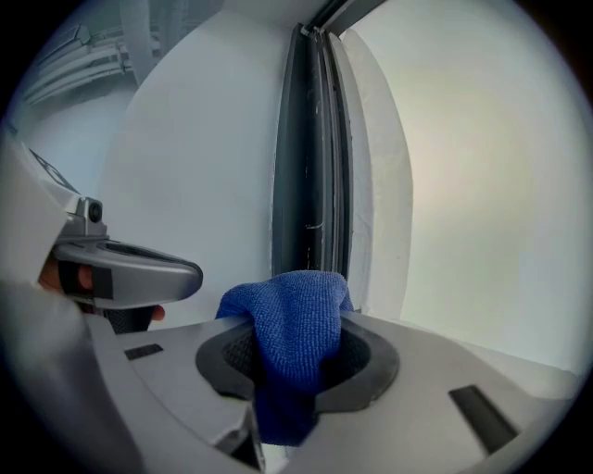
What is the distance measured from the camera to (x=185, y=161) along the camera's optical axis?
14.4 centimetres

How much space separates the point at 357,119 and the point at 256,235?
236mm

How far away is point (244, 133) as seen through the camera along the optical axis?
17.6 cm

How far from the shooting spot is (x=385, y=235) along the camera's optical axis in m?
0.165

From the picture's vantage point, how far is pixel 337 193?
15.4cm

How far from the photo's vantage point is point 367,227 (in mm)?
175

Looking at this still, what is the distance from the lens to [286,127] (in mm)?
168

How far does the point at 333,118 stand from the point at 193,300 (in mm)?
315

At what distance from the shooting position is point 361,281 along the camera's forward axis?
174mm

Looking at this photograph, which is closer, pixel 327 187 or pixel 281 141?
pixel 327 187

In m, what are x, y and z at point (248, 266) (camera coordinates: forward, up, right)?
(0.193, -0.041, -0.069)

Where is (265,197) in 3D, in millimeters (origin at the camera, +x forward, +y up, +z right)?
(198, 59, -46)

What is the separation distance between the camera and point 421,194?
0.125 metres

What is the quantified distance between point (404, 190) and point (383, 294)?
138 mm

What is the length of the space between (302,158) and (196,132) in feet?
0.512

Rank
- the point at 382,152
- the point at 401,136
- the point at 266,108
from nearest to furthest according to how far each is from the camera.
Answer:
the point at 401,136 < the point at 382,152 < the point at 266,108

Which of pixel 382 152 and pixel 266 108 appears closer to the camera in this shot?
pixel 382 152

